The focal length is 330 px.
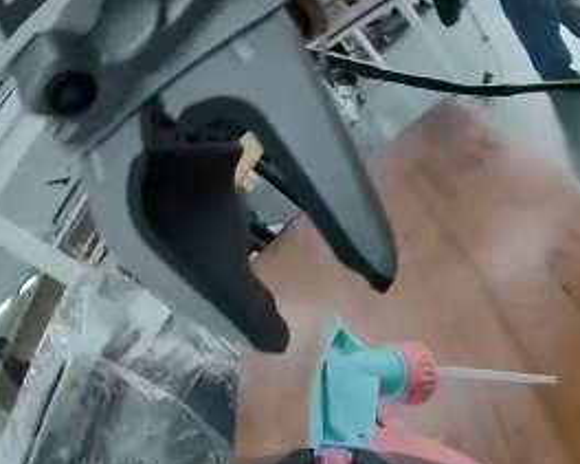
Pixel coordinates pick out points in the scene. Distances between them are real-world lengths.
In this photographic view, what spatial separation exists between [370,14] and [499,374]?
94.65 inches

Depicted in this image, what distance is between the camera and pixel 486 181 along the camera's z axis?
395mm

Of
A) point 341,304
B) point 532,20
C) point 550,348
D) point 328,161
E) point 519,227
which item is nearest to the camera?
point 328,161

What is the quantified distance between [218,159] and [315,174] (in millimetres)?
73

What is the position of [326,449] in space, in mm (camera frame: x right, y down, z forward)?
(11, 75, 99)

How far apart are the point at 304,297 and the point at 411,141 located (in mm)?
351

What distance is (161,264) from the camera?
13.0 centimetres

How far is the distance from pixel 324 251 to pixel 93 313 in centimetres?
46.3

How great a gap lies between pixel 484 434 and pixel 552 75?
70.67 inches

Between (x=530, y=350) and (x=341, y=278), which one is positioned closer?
(x=530, y=350)

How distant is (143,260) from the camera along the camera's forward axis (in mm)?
132

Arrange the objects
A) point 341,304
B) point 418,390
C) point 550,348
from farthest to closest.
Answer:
point 341,304 → point 550,348 → point 418,390

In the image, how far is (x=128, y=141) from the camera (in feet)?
0.387

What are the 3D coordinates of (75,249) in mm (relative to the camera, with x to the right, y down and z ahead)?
(-2560, 137, 3702)

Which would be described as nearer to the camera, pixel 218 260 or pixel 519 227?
pixel 218 260

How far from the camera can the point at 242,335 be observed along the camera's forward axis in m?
0.129

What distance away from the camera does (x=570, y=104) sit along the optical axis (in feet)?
4.045

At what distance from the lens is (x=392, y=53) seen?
3.567 metres

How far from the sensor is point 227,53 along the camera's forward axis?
102 millimetres

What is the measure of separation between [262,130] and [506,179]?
0.386 meters

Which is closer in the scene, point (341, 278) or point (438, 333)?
point (438, 333)

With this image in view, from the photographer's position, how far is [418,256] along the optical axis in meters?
0.409

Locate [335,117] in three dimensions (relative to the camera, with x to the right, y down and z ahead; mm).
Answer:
(13, -36, 102)
